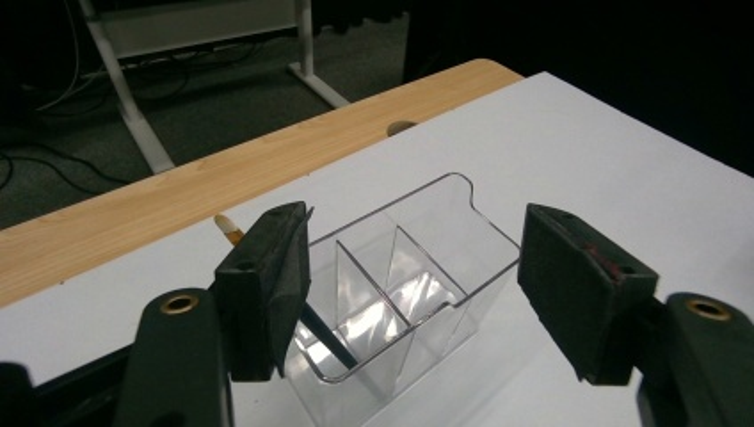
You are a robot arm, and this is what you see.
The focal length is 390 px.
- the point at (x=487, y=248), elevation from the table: 2.9 inches.
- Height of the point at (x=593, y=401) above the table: 0.0 inches.
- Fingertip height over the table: 6.4 inches.
